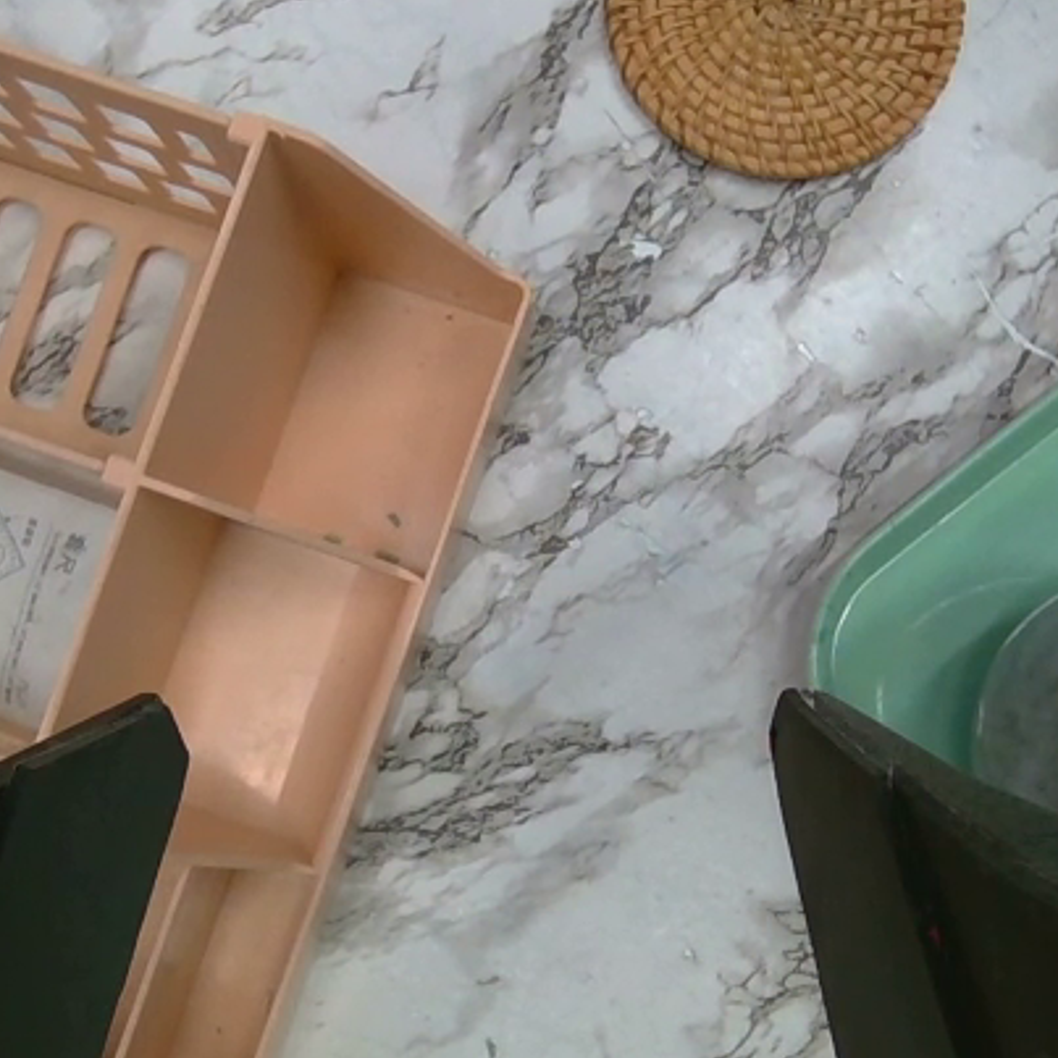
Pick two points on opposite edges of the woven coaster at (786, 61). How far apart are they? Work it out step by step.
Actual span ≈ 10.0 cm
Edge pixels: (620, 61), (954, 61)
Apparent span = 954 − 620 = 334 px
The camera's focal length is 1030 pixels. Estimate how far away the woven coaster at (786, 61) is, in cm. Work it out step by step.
Depth = focal length × actual span / apparent span = 1030 × 10.0 / 334 = 30.8 cm
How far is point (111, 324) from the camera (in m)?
0.309
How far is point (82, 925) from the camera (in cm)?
11.6
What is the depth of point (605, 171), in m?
0.311
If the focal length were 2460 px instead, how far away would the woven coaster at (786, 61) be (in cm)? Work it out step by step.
Depth = focal length × actual span / apparent span = 2460 × 10.0 / 334 = 73.7 cm
